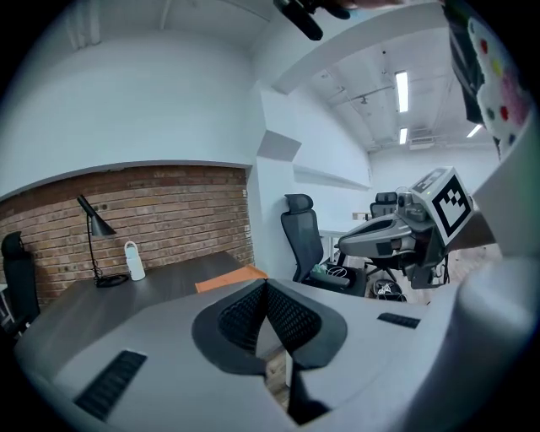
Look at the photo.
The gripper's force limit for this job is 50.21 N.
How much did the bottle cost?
Can't tell from the photo.
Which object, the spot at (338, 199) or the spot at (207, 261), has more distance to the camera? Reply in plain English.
The spot at (338, 199) is deeper.
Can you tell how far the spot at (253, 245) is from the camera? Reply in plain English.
Roughly 118.1 centimetres from the viewpoint.
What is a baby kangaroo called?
A joey.
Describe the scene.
A wide fisheye view shows an office-like room with white walls, a section of exposed brick and ceiling lights. A dark table holds a desk lamp and a pale bottle, with mesh office chairs nearby. Gripper jaws are in the foreground, and a device with a black-and-white square marker is on the right.
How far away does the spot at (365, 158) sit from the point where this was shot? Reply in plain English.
It's roughly 432.2 centimetres from the lens.
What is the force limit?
The force limit is 50.21 N.
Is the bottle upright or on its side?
The bottle is standing upright.
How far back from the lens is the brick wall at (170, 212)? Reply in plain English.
About 75.9 centimetres from the camera.
